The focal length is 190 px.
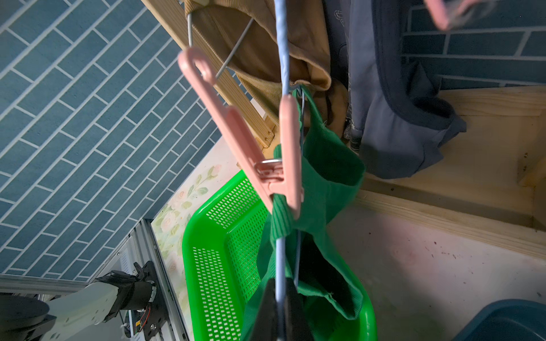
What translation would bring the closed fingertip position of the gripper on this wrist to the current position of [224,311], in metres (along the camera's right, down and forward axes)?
(-0.100, 0.196, 0.279)

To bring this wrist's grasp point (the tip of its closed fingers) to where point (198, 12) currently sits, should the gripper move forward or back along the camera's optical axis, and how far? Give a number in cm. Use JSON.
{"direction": "forward", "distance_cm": 10.1}

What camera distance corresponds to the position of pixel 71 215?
608 mm

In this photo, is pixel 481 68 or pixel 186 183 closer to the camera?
pixel 481 68

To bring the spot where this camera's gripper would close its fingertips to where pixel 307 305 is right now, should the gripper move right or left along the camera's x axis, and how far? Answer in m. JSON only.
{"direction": "right", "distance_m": 0.052}

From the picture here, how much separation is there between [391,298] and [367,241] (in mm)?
85

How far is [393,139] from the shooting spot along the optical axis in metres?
0.251

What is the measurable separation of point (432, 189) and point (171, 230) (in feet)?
2.314

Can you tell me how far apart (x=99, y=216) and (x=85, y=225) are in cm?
4.5

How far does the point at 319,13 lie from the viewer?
285mm

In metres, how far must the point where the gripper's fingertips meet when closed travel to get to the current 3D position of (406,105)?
0.213

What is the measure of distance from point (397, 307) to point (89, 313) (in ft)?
1.824

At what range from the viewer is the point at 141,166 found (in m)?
0.681

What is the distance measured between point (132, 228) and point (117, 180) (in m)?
0.200

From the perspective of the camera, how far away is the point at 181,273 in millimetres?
529

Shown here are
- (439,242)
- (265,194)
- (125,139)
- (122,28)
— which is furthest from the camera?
(125,139)

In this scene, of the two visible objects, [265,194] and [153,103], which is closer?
[265,194]

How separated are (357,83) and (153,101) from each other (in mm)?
657

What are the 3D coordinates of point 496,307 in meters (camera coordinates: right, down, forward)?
(0.249, 0.138, 0.215)

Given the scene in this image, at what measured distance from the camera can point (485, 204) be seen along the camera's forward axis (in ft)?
0.970

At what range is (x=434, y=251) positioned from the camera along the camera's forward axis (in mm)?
302

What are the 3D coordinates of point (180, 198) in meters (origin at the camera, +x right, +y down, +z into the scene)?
(-0.346, 0.074, 0.695)

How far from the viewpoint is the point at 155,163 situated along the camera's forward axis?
70.7 cm

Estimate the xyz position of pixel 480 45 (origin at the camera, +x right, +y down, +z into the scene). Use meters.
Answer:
(0.330, -0.198, 0.309)

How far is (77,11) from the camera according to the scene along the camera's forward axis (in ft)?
1.512

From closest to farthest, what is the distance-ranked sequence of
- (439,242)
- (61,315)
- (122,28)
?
1. (439,242)
2. (61,315)
3. (122,28)
